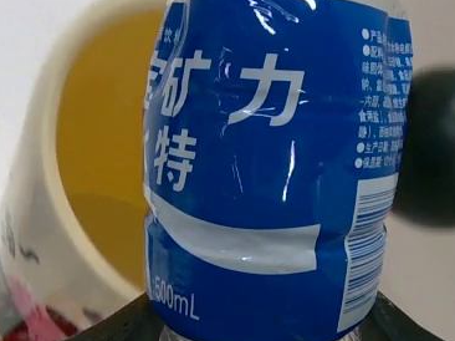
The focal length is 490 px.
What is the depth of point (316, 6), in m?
0.09
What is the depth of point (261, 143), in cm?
9.1
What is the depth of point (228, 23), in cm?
8.8
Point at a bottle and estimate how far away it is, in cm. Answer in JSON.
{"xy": [280, 76], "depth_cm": 8.8}
